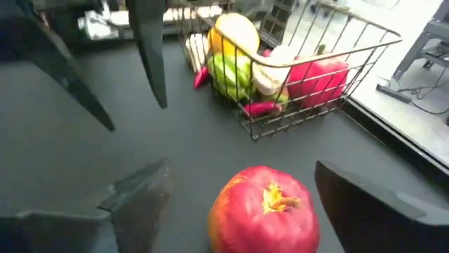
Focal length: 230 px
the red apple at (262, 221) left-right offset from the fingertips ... 12 mm to the right
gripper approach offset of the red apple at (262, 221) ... 16 mm
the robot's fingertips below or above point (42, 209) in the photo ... Above
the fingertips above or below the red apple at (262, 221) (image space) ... Above
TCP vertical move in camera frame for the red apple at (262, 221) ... Down
